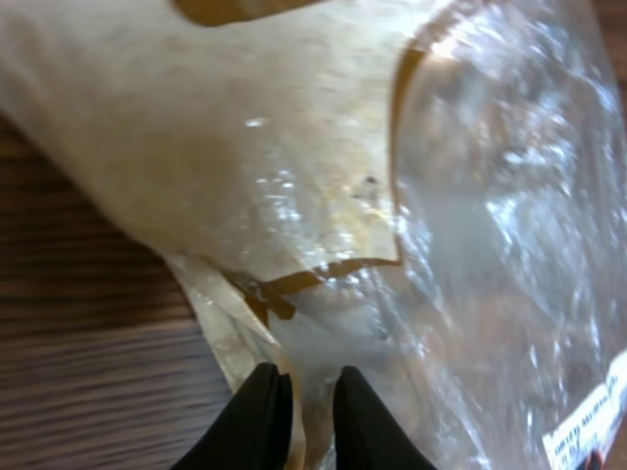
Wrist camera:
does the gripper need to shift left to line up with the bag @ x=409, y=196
No.
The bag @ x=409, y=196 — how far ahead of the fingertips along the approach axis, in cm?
3.8
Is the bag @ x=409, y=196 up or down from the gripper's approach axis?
up
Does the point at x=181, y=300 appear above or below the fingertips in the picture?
Above.
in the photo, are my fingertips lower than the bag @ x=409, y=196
Yes.
